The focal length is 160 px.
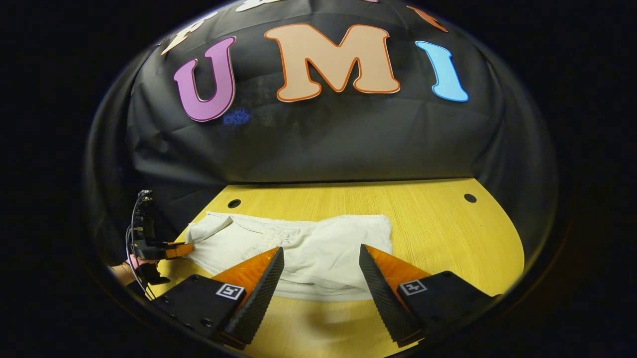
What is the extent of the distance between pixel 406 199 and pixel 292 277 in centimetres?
41.4

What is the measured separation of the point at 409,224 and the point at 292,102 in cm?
49.4

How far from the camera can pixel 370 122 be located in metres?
0.419

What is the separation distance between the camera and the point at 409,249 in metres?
0.291

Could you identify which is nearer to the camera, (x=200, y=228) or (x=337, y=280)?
(x=337, y=280)

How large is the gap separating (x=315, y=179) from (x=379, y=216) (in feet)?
0.978

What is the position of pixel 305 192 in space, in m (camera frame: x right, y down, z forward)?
(-0.051, 0.037, 0.571)

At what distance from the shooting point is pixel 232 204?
0.552 m

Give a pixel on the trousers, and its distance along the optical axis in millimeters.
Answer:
[308, 244], 294 millimeters

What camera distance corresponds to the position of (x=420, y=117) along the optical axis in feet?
1.248

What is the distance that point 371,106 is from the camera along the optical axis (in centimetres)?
39.0

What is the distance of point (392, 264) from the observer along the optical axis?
0.103 m

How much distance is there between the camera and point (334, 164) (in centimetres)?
52.0

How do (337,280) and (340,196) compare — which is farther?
(340,196)

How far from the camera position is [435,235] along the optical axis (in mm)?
300

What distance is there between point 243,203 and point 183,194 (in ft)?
1.467

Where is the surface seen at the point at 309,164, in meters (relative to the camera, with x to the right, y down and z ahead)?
(-0.034, -0.071, 0.528)

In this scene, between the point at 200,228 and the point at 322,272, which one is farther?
the point at 200,228
